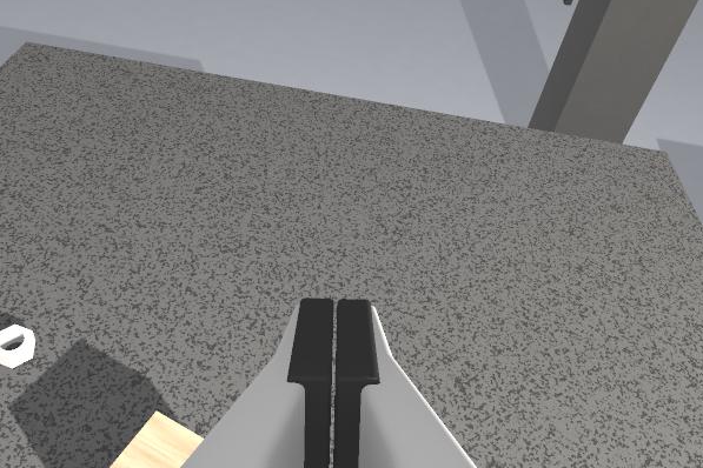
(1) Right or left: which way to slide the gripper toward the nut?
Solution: Left
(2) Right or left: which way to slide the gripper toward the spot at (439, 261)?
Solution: Right
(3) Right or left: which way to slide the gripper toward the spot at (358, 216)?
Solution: Right
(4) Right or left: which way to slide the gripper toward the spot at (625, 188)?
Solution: Right
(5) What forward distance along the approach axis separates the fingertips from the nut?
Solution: 15 centimeters
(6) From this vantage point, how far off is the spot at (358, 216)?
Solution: 39 centimeters
